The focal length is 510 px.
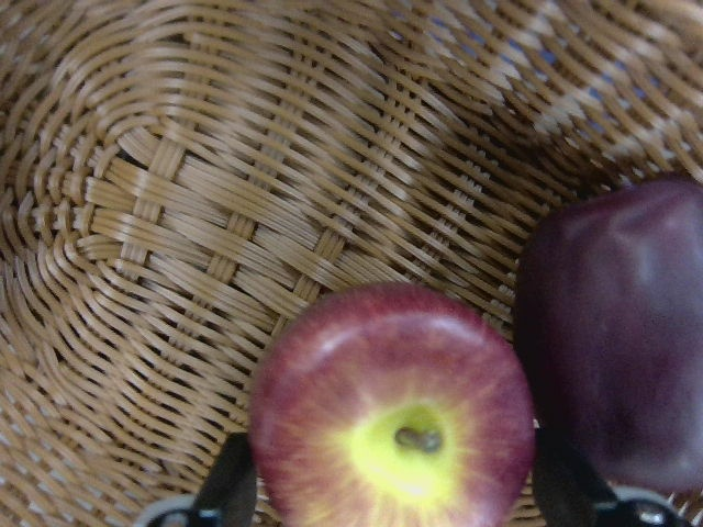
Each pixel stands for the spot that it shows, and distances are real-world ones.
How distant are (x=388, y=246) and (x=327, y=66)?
0.065m

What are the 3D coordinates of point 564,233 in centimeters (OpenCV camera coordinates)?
(6.0, -0.9, 14.7)

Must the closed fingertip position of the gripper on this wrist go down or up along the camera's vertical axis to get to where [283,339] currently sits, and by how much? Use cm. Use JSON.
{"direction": "up", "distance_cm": 3.8}

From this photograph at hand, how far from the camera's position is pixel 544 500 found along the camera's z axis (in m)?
0.139

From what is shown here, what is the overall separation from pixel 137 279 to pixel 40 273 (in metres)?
0.031

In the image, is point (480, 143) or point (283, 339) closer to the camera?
point (283, 339)

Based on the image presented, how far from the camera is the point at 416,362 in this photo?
4.90 inches

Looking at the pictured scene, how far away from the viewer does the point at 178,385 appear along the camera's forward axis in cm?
18.2

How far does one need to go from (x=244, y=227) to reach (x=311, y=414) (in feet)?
0.258

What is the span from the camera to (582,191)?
0.607ft

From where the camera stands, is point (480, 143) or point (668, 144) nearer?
point (668, 144)

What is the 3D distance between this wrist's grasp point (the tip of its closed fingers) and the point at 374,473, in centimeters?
3.3

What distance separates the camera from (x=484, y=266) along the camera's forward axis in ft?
0.614

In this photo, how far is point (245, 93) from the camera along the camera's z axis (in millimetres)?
171

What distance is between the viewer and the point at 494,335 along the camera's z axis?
0.439 ft

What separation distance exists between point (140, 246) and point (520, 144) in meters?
0.136

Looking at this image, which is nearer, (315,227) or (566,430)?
(566,430)

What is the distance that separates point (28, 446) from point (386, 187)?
0.491ft

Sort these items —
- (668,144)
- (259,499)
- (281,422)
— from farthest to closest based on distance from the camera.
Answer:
(259,499) → (668,144) → (281,422)

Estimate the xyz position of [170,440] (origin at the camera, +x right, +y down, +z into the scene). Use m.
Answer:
(-0.066, 0.064, 0.185)

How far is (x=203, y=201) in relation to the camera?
0.577 ft

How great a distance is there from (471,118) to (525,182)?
0.030 metres

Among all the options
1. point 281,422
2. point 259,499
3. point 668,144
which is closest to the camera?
point 281,422

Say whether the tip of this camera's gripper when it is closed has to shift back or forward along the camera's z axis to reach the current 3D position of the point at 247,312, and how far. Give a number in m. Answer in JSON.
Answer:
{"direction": "forward", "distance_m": 0.021}

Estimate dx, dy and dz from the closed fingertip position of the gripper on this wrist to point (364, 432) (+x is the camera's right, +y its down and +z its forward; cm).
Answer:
(-0.9, -1.6, -3.4)

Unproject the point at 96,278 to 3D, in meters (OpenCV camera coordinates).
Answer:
(-0.088, 0.005, 0.175)

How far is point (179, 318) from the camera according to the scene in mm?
178
